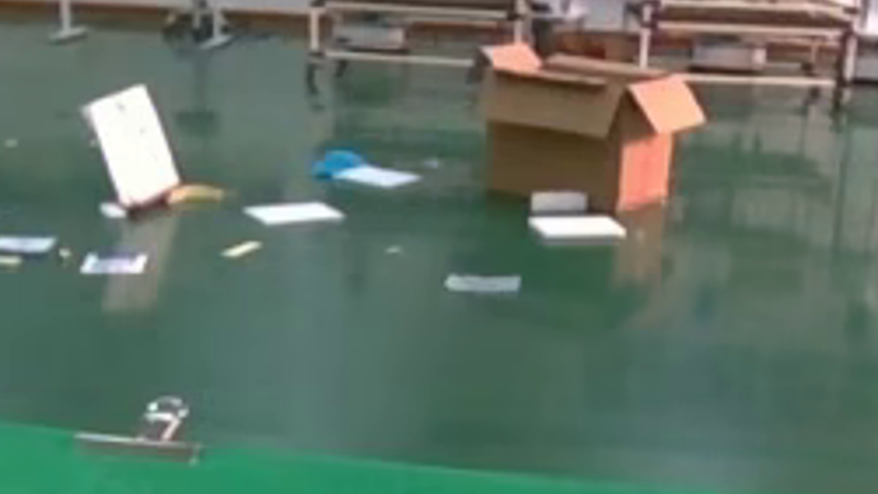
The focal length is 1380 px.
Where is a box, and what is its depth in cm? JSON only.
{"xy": [582, 124], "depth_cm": 420.7}
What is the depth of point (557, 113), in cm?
422.5
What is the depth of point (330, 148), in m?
4.801
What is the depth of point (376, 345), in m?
3.305
